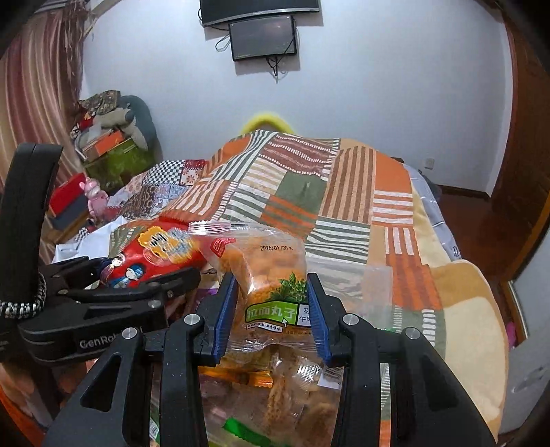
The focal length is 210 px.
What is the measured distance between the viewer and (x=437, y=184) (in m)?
1.323

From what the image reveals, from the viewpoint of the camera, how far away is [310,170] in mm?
527

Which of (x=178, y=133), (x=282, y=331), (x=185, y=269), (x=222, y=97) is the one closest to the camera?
(x=282, y=331)

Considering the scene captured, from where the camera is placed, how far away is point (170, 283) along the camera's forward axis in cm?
12.4

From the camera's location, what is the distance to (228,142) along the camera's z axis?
0.716 meters

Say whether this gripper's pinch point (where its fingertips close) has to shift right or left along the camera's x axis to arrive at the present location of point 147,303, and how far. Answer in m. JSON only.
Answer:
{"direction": "left", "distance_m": 0.060}

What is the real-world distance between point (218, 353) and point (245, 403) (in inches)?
3.03

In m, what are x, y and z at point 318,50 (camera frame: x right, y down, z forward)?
(0.293, -1.068, 0.918)

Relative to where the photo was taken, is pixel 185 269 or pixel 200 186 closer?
pixel 185 269

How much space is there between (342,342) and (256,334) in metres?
0.050

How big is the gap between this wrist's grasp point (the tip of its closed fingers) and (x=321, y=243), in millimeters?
286

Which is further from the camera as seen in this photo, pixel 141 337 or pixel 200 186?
pixel 200 186

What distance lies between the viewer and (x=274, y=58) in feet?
3.240

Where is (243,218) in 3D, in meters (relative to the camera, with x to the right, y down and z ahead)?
(-0.053, -0.020, 0.439)

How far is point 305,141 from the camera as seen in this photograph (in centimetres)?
61.3

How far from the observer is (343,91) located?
1071 millimetres

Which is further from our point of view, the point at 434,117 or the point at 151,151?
the point at 151,151

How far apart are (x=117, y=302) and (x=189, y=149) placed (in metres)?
1.639

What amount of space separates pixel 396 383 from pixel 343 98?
4.692ft

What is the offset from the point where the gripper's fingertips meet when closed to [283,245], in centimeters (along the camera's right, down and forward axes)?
(0.7, -2.7, -1.0)

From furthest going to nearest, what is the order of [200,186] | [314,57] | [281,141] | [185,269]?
[314,57] → [281,141] → [200,186] → [185,269]

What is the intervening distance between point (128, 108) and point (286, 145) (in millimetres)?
1392

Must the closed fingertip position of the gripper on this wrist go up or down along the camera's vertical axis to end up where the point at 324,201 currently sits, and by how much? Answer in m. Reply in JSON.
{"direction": "up", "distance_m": 0.099}

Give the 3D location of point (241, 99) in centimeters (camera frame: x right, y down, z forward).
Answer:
(-18.0, -84.7, 120.5)

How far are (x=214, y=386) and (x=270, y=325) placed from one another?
7.3 centimetres

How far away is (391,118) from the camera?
110.8cm

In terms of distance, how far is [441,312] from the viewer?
0.158 meters
